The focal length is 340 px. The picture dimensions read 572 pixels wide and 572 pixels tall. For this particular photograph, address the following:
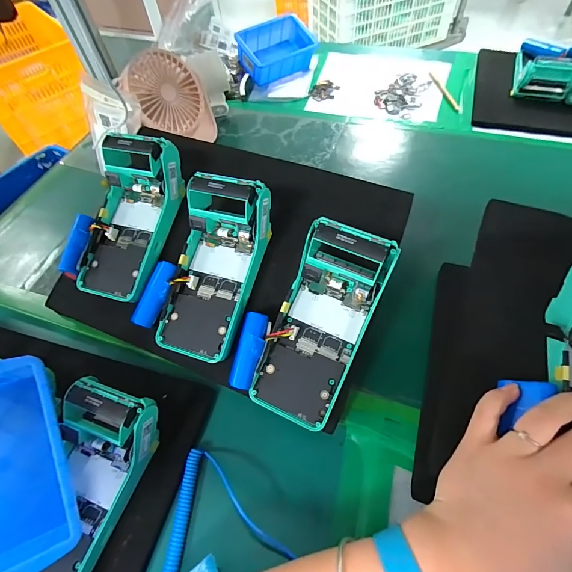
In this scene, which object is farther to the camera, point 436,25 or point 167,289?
point 436,25

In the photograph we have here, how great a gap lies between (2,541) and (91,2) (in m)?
0.742

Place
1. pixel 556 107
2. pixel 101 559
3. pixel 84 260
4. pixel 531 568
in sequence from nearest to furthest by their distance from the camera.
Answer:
pixel 531 568 → pixel 101 559 → pixel 84 260 → pixel 556 107

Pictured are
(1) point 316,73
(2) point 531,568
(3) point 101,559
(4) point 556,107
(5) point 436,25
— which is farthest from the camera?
(5) point 436,25

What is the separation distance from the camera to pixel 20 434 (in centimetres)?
27.6

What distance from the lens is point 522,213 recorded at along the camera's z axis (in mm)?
310

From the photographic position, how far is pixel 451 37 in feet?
6.116

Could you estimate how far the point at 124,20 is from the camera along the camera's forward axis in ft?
2.059

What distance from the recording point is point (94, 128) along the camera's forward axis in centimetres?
46.8

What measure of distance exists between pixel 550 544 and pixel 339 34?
6.562 ft

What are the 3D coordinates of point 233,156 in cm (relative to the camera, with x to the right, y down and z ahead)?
(-6.2, -15.1, 39.3)

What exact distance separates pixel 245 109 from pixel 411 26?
1.622 meters

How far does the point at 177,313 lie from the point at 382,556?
0.830 feet

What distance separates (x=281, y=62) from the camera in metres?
0.662

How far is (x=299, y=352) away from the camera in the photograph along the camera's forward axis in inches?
12.11

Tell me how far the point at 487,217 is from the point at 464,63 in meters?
0.546

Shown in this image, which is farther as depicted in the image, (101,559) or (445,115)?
(445,115)

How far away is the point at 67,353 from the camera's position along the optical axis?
36.5 cm

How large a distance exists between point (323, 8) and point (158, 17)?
1475mm

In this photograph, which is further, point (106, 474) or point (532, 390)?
point (106, 474)

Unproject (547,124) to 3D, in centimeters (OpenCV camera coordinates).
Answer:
(42.7, -26.5, 55.7)

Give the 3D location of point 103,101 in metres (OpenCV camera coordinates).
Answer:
(-0.242, -0.244, 0.447)

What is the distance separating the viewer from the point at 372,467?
12.14 inches
